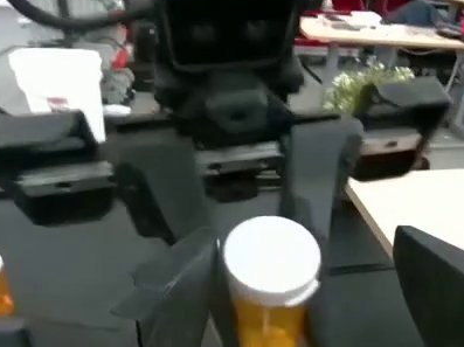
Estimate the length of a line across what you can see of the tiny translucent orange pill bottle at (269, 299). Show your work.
True span ≈ 2.2 cm
Edge pixels: (235, 305), (313, 292)
Apparent span = sqrt((313 - 235)^2 + (305 - 292)^2) = 79 px
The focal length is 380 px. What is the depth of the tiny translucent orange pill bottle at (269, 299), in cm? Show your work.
Distance = focal length * true span / apparent span = 380 * 2.2 / 79 = 10.6 cm
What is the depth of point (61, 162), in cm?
14.4
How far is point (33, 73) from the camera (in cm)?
201.0
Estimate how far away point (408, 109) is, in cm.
14.9
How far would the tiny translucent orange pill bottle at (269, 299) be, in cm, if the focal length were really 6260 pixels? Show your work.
Distance = focal length * true span / apparent span = 6260 * 2.2 / 79 = 174.3 cm
